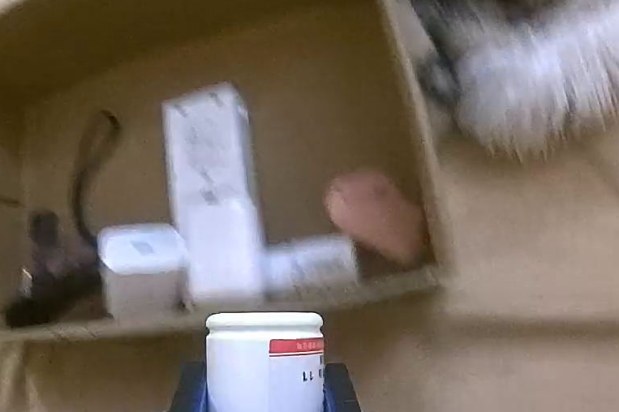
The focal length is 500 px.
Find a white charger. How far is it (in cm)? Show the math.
Location: (141, 271)
Edge pixels: (102, 275), (186, 267)
Apparent size = sqrt((186 - 102)^2 + (275 - 267)^2) = 84 px
Real size ≈ 4.2 cm
Depth = focal length * real size / apparent size = 500 * 4.2 / 84 = 25.0 cm
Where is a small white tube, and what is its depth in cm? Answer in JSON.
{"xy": [311, 263], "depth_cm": 24.3}
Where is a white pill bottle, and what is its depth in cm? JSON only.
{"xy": [264, 405], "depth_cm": 10.0}
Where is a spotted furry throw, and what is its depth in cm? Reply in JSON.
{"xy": [514, 15], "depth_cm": 25.9}
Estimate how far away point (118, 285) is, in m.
0.24
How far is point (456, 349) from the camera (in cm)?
21.8
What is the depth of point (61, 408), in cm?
27.6
